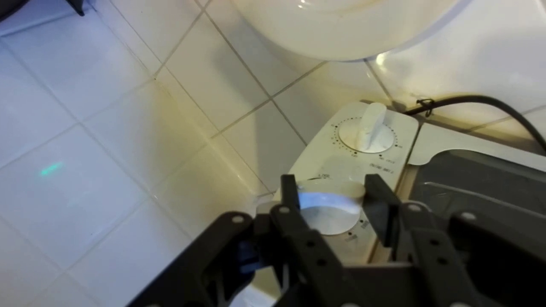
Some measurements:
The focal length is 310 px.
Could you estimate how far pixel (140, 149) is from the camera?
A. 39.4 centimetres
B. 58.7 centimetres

A.

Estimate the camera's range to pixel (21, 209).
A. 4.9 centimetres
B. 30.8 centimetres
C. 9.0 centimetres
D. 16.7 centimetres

B.

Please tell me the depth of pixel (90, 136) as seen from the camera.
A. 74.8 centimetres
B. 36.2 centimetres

B.

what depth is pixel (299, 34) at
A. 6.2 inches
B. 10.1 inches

B.

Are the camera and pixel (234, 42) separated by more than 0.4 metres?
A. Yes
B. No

B.

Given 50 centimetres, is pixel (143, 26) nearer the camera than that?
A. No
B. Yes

B.

